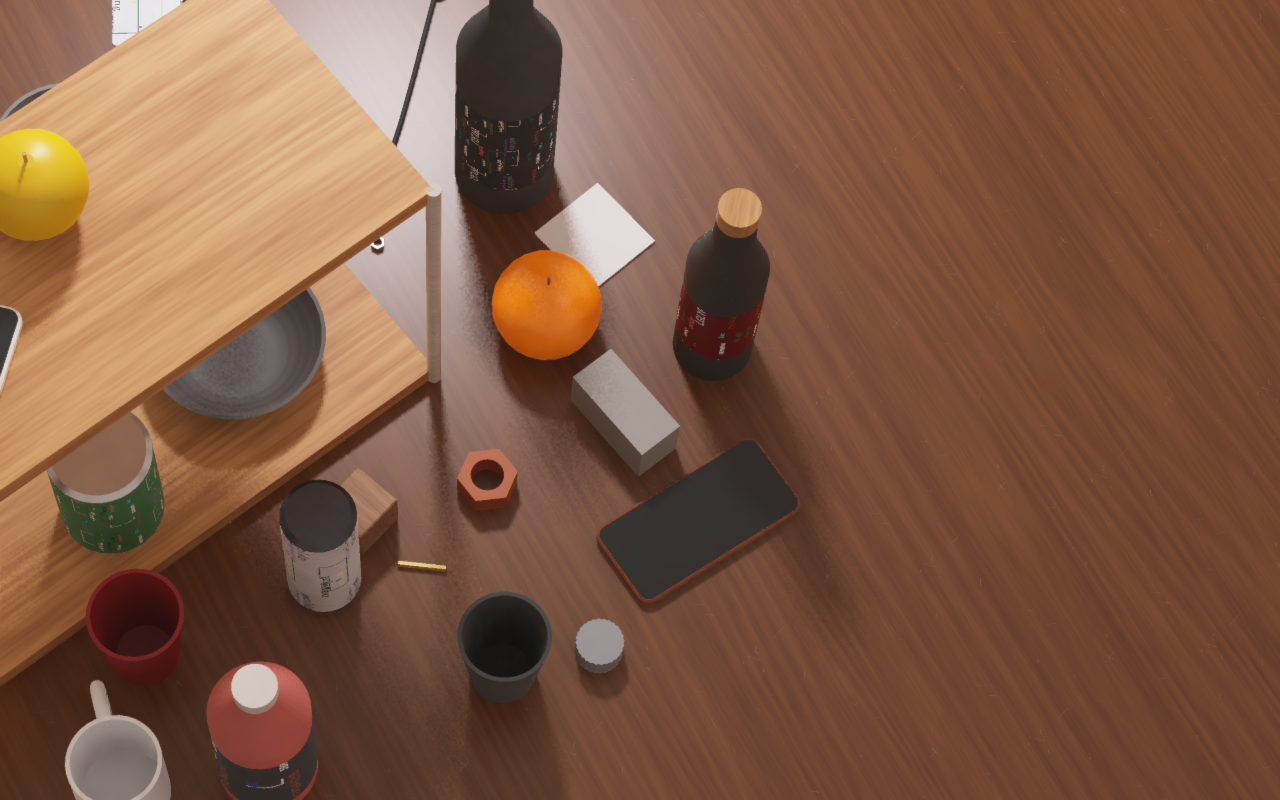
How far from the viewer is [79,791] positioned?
209.0 cm

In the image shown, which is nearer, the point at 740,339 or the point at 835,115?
the point at 740,339

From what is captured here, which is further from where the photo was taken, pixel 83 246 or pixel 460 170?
pixel 460 170

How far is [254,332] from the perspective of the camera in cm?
229.0

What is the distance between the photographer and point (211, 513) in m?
2.238

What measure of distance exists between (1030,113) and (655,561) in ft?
1.583

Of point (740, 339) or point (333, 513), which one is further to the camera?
point (740, 339)

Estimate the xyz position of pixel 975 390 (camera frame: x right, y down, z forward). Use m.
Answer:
(0.252, -0.007, 2.330)

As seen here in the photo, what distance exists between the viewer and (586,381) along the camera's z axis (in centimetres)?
226.7

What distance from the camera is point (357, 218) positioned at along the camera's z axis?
201.2 cm

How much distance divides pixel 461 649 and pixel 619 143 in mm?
460

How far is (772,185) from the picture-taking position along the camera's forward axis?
2.387 m

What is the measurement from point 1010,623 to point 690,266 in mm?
354

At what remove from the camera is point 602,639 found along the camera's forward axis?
2215mm

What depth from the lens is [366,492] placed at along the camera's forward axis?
222.7 centimetres

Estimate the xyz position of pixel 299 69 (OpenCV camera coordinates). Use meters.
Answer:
(-0.225, -0.219, 2.052)

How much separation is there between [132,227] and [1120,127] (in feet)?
2.716

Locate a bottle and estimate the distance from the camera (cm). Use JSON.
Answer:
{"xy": [723, 291], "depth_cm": 218.4}
